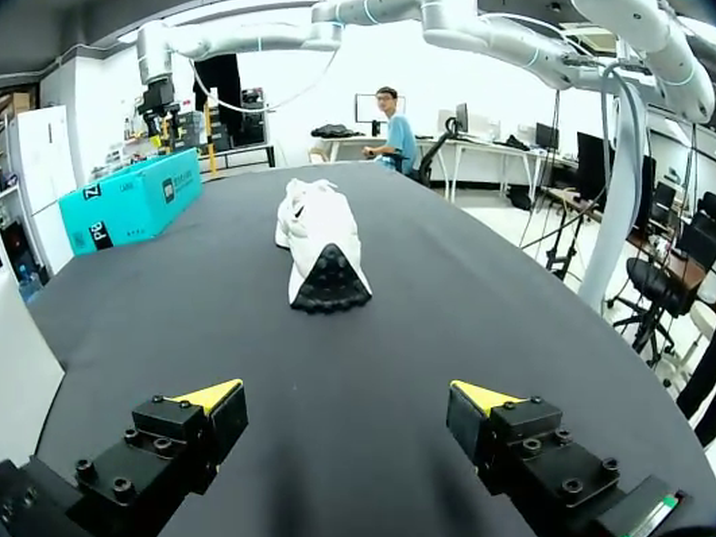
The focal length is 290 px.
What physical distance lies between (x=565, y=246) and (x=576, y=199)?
5.675 feet

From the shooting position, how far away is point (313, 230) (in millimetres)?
280

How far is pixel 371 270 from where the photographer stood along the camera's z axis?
0.38 meters

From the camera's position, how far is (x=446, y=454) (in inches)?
6.37

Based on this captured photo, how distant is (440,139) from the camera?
2250 millimetres

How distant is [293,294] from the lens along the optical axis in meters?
0.31

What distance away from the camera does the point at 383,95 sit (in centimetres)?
216.4

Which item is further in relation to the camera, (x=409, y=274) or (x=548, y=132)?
(x=548, y=132)

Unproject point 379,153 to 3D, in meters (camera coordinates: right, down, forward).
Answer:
(0.192, -1.002, 2.331)

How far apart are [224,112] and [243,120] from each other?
0.748 ft

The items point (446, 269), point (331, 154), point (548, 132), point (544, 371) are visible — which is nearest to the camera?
point (544, 371)

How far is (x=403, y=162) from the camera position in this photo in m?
2.32

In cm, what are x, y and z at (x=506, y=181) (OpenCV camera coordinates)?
(229.8, -135.6, 384.3)

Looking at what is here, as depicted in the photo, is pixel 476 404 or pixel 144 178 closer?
pixel 476 404

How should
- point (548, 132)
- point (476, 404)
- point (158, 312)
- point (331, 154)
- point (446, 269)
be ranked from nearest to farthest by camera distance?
point (476, 404)
point (158, 312)
point (446, 269)
point (331, 154)
point (548, 132)

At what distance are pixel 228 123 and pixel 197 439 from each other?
2.69m

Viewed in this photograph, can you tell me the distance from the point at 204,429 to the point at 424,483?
149mm

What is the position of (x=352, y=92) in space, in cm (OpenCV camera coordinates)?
(-4.6, -206.3, 288.2)

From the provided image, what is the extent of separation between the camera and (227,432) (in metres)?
0.09

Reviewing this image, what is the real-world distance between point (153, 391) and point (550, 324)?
16.70 inches

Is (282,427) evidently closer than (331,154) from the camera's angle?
Yes

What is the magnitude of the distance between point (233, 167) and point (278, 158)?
0.57m

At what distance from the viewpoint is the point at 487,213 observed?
2.93 m
